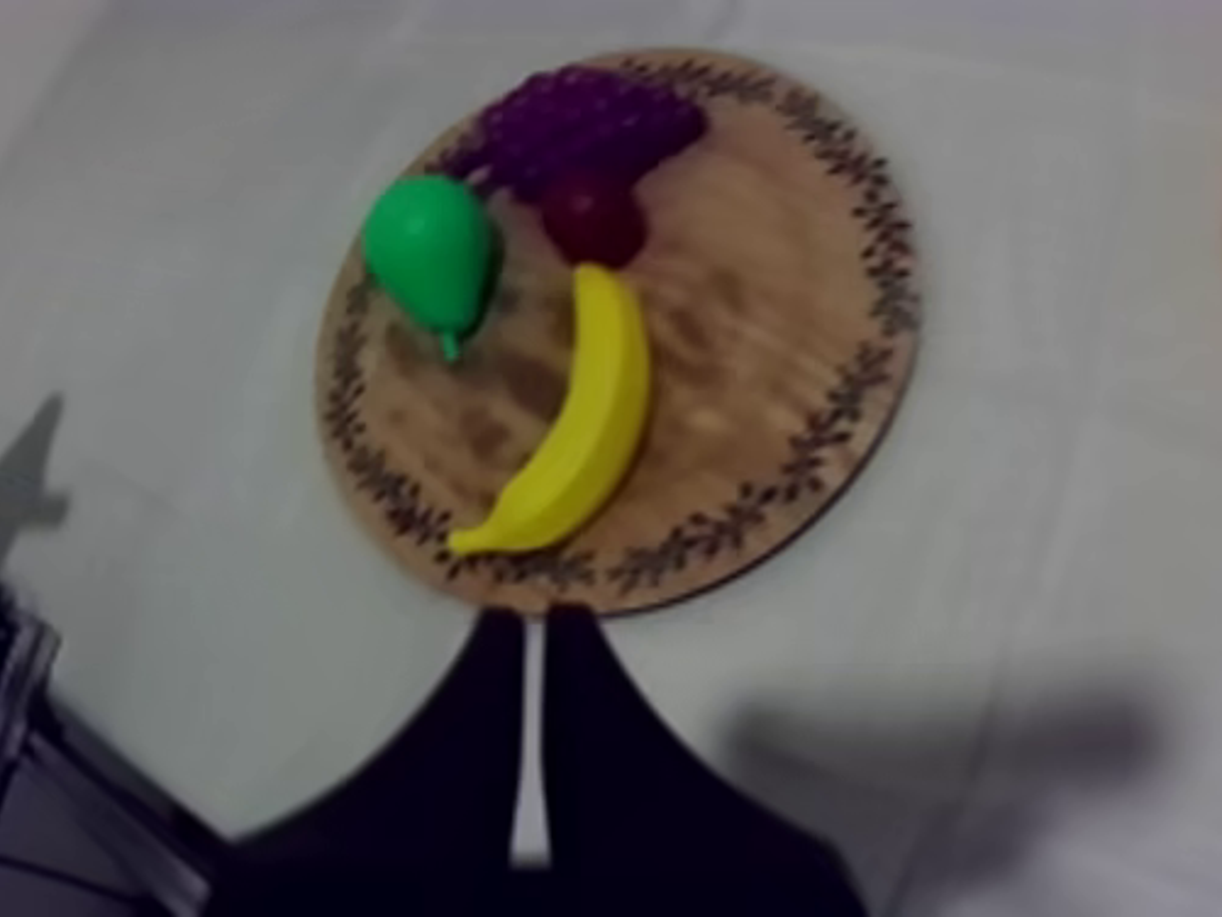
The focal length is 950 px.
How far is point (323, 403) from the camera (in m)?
0.476
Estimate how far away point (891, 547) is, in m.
0.354
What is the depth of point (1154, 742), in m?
0.289
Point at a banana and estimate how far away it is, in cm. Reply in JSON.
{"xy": [576, 428], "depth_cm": 38.3}
